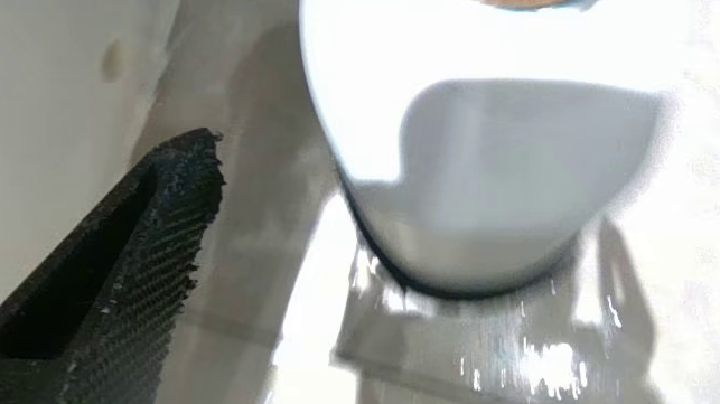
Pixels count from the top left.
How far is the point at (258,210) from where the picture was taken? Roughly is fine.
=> Somewhere near 13in.
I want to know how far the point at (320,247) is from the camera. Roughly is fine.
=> 13in, roughly.
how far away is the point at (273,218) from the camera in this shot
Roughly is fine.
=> Around 13in.
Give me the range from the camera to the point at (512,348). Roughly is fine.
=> About 12in.
